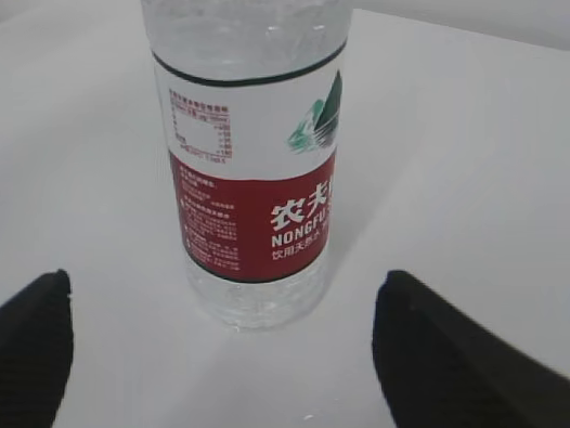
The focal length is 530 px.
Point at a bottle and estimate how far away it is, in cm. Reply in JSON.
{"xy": [250, 144], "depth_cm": 16.0}
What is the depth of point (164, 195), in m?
0.298
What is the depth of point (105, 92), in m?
0.388
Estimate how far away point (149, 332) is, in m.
0.230
